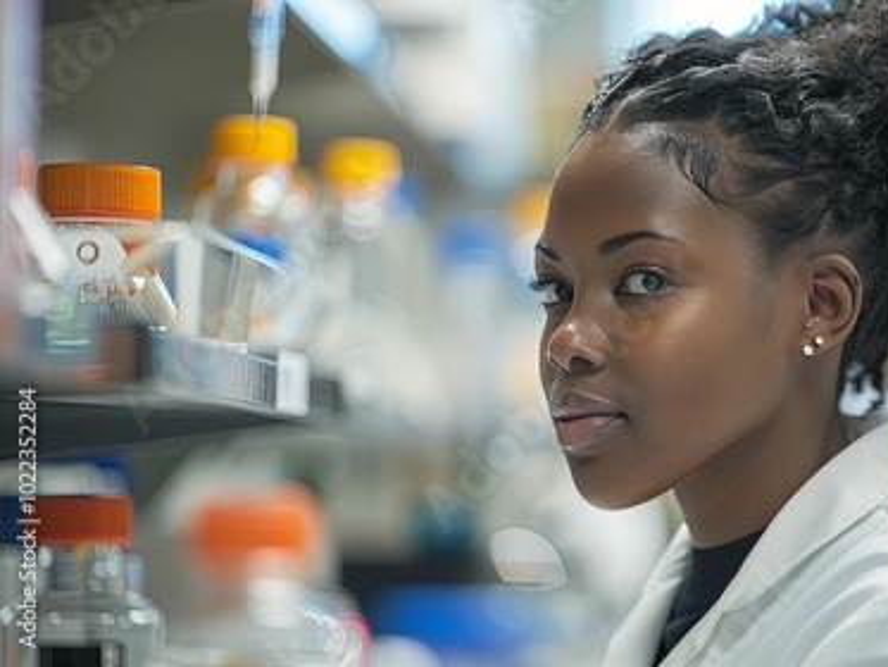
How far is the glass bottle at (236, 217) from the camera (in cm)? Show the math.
Endpoints: (245, 114), (243, 348)
Actual size ≈ 23.1 cm
Size in pixels = √((245 - 243)² + (348 - 114)²) = 234 px
Focal length ≈ 1750 px
Depth = focal length × actual size / size in pixels = 1750 × 23.1 / 234 = 172.8 cm
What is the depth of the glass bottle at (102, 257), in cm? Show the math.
Endpoints: (90, 161), (90, 359)
Actual size ≈ 12.6 cm
Size in pixels = 359 - 161 = 198 px
Depth = focal length × actual size / size in pixels = 1750 × 12.6 / 198 = 111.4 cm
